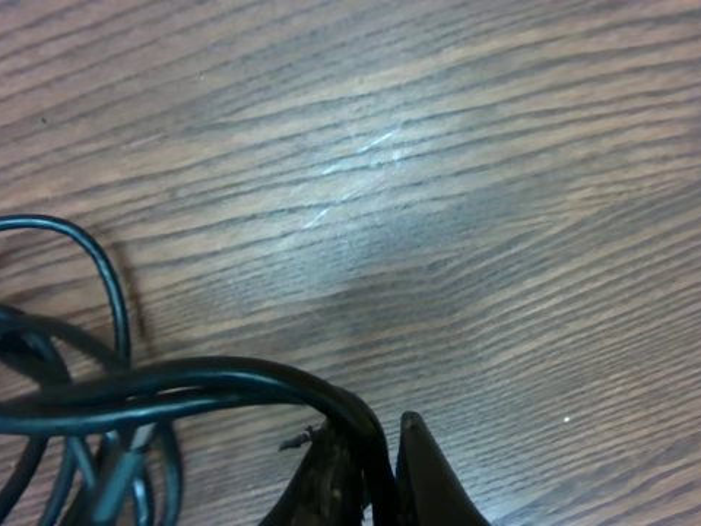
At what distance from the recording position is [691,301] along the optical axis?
0.164m

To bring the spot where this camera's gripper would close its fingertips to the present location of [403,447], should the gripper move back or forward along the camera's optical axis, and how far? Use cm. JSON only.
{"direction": "back", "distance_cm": 2.0}

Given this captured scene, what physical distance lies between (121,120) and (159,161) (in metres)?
0.020

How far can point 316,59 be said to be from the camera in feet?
0.565

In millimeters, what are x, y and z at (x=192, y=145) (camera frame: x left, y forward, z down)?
(56, 175, -42)

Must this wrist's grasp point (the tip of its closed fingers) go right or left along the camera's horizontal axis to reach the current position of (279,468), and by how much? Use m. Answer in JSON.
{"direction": "left", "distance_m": 0.033}

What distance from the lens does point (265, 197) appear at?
0.173 m

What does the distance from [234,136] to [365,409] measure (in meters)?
0.120

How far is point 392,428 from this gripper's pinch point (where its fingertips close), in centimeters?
8.0

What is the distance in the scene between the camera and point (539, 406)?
167 millimetres

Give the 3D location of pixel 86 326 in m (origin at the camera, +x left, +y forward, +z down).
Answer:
(0.093, 0.176, 0.023)

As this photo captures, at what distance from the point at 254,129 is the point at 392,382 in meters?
0.103

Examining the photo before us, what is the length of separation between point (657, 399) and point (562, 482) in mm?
46

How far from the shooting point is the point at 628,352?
165 mm

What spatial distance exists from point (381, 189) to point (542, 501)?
5.03 inches

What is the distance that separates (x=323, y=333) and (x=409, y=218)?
0.052m

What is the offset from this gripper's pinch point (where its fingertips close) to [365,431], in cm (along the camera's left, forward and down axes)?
(0.5, -1.5, -0.6)

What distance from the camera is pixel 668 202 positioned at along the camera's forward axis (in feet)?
0.539

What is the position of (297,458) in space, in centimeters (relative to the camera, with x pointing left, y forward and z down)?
(1.9, 17.2, 7.0)

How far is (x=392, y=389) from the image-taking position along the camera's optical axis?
0.170 meters

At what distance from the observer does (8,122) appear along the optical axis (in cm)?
17.8

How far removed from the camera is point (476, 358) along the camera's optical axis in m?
0.168
